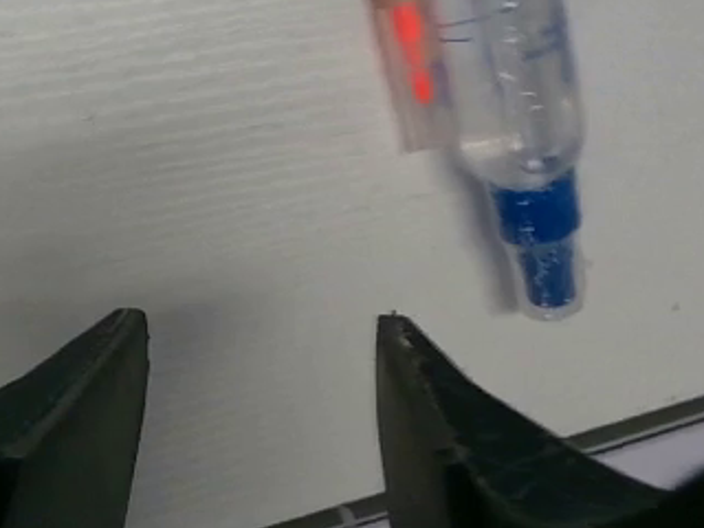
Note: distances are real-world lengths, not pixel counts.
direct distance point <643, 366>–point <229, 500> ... 14.0 centimetres
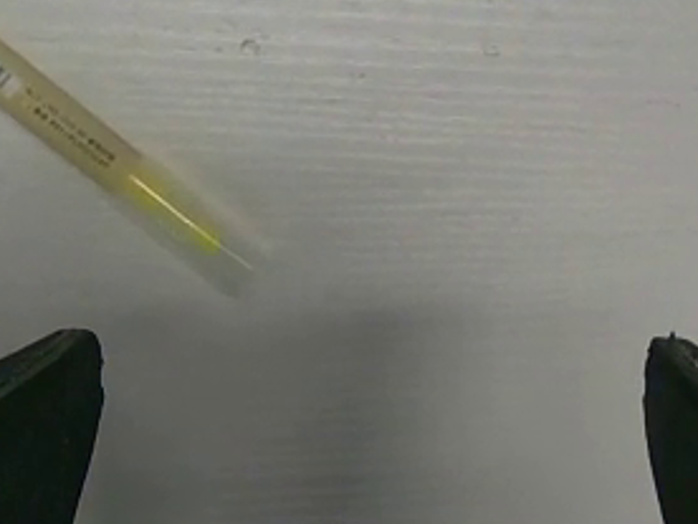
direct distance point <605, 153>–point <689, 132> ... 2.1 centimetres
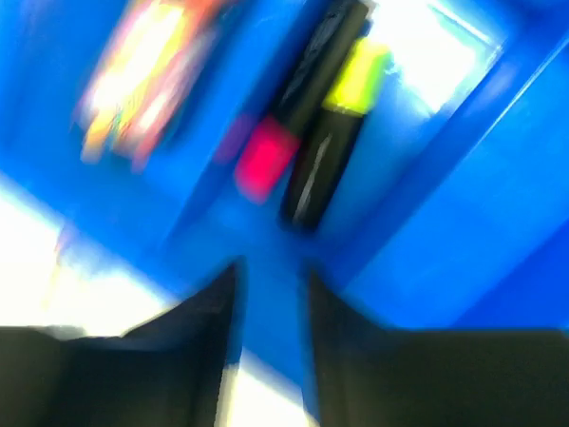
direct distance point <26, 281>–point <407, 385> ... 33.6 centimetres
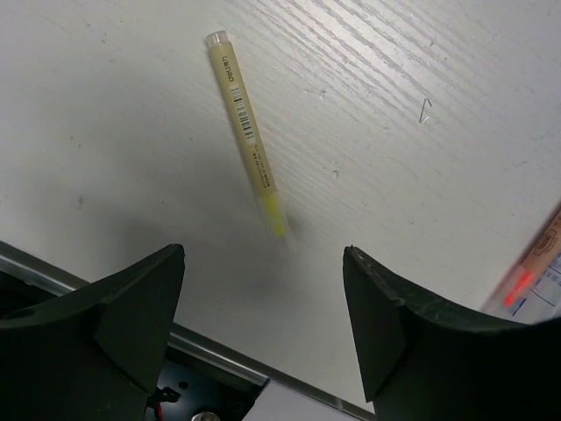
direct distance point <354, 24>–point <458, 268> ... 15.4 centimetres
